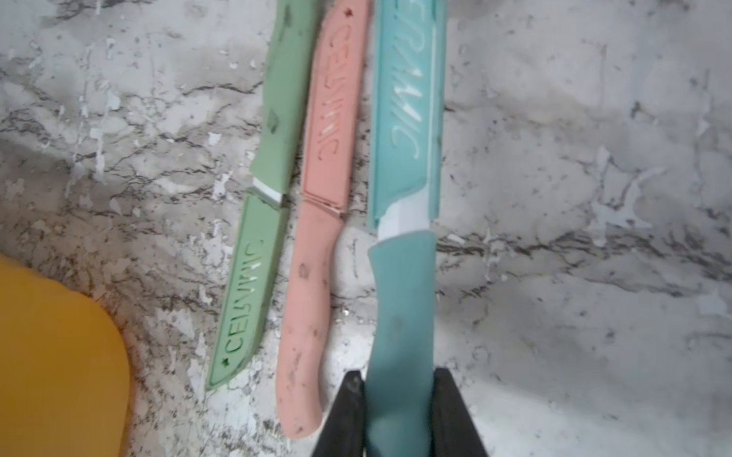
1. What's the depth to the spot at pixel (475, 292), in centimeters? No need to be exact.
12 cm
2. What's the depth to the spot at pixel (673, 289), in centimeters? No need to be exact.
10 cm
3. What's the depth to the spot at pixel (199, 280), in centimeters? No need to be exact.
16 cm
